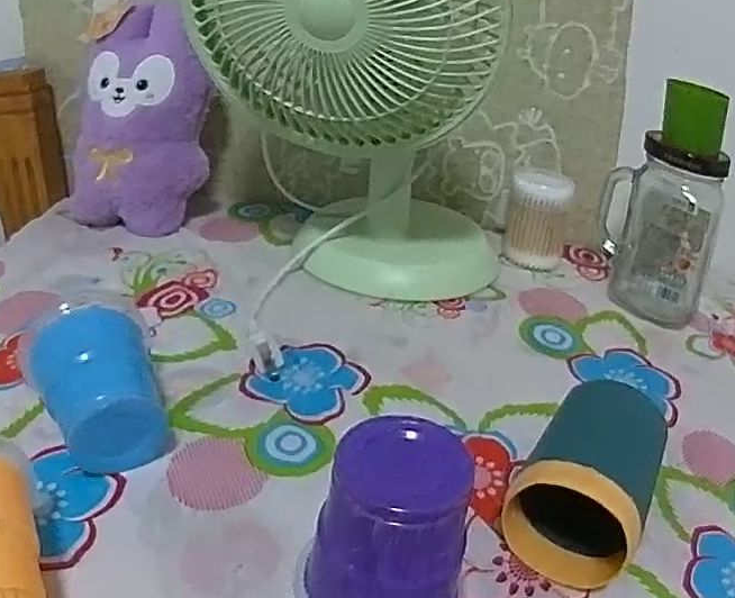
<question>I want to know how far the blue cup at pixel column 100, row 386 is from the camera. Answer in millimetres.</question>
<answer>316 mm</answer>
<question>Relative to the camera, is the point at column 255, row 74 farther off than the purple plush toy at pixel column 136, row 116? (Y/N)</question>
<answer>N</answer>
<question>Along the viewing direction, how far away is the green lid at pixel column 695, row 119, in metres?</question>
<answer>0.474 m</answer>
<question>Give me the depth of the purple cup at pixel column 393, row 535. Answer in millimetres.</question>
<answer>232 mm</answer>
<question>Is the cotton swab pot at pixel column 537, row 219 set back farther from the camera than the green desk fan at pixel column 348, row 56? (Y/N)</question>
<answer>Y</answer>
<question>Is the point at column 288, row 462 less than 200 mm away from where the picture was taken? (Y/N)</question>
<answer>N</answer>
